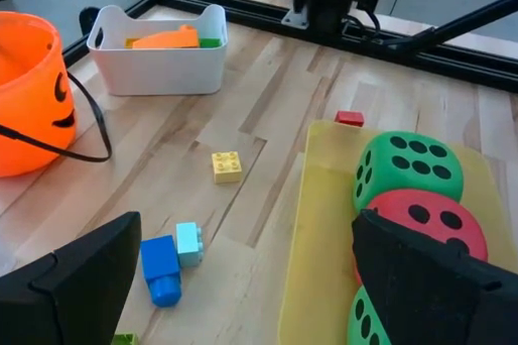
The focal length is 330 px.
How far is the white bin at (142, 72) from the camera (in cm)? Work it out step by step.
True size ≈ 18.4 cm
Opposite edges: (90, 51), (225, 49)
Size in pixels = √((225 − 90)² + (51 − 49)²) = 135 px
Distance from the camera = focal length × true size ÷ size in pixels = 330 × 18.4 ÷ 135 = 45.0 cm
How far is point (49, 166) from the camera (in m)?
0.409
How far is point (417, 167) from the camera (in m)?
0.307
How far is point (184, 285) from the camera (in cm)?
31.6
